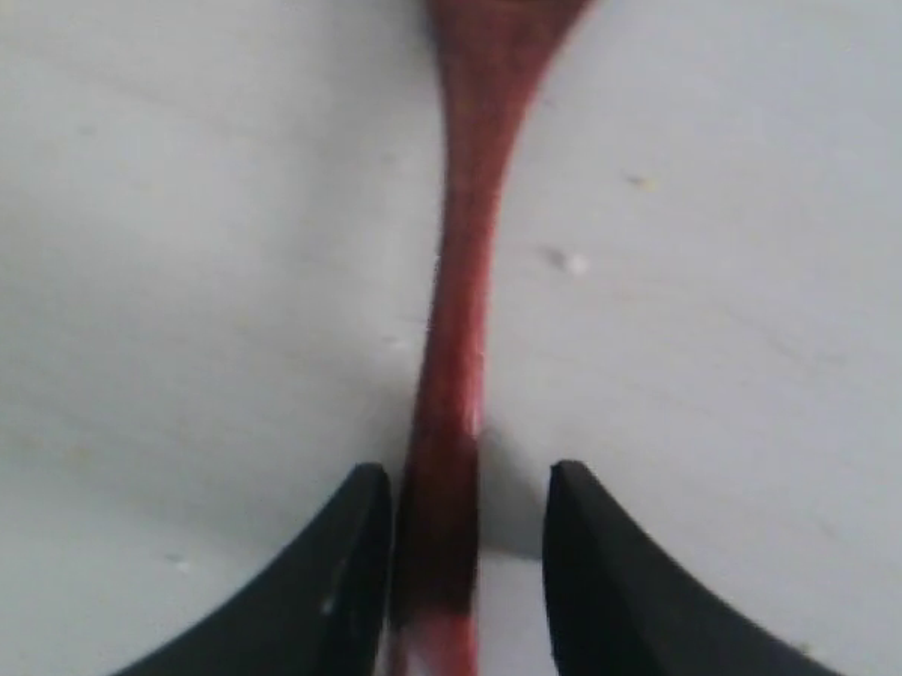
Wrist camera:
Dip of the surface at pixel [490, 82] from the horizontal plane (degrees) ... 7°
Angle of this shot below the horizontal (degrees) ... 86°
